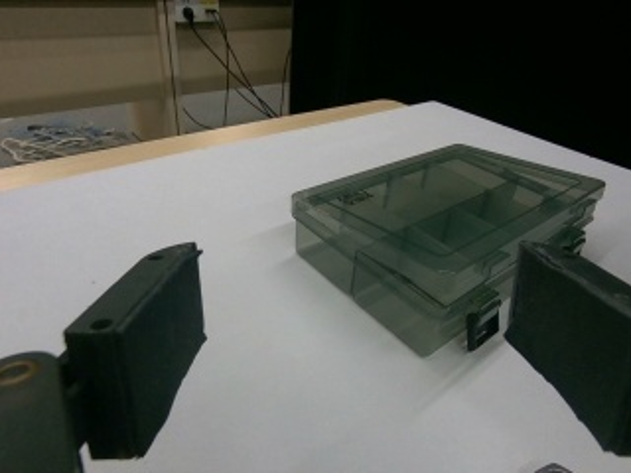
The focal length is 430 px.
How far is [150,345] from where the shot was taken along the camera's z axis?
73mm

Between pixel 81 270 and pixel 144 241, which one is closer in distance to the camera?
pixel 81 270

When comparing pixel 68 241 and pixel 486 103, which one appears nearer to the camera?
pixel 68 241

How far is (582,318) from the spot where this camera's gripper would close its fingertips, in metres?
0.052

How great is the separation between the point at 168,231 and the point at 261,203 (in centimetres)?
8.3

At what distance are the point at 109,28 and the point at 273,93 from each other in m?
0.815

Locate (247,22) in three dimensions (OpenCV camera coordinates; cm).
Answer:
(-27.6, -87.0, 173.8)

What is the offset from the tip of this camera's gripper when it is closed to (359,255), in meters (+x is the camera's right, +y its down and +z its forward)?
(0.015, 0.004, 0.143)

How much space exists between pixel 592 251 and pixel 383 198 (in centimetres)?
18.0

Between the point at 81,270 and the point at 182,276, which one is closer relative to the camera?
the point at 182,276

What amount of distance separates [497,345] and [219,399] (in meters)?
0.163

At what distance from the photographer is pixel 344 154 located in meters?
0.479

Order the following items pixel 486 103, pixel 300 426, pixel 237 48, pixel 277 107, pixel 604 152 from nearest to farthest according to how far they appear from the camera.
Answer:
pixel 300 426, pixel 604 152, pixel 486 103, pixel 237 48, pixel 277 107

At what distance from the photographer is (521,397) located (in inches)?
8.88

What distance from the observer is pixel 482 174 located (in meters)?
0.381

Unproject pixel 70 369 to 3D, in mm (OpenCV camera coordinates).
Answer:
(-38, 20, 66)

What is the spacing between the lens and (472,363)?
0.797 feet

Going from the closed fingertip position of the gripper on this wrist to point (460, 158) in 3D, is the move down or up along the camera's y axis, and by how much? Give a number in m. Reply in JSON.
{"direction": "up", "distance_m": 0.080}

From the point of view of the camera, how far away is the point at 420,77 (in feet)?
3.971

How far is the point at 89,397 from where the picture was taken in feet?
0.219

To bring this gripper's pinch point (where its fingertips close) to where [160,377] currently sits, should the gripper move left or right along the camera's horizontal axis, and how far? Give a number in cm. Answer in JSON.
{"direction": "left", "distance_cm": 3.9}

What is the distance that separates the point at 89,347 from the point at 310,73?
1.580 m

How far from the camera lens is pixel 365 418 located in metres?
0.209

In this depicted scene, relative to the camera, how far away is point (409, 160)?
1.207 feet

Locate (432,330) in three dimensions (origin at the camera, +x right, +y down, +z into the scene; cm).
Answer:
(6.4, 5.1, 23.1)

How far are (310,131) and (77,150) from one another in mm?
1789

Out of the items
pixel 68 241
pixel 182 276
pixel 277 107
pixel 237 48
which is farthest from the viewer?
pixel 277 107
